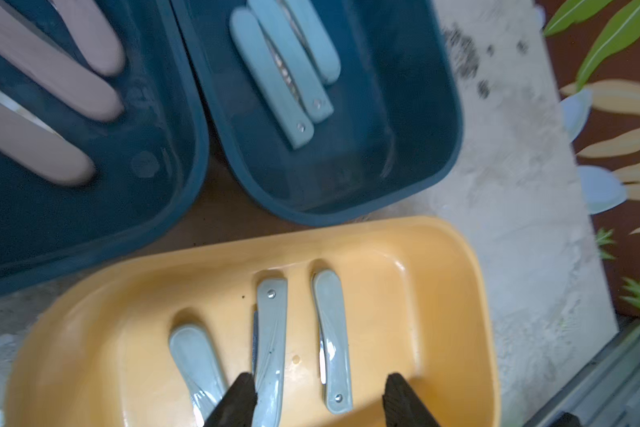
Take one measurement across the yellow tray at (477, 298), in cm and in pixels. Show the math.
Physical size ≈ 24.6 cm
Edge pixels: (7, 391), (492, 339)
Size in the image = √((492 - 7)² + (391 - 339)²) = 488 px
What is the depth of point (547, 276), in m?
0.317
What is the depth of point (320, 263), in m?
0.208
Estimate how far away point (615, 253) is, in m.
0.395
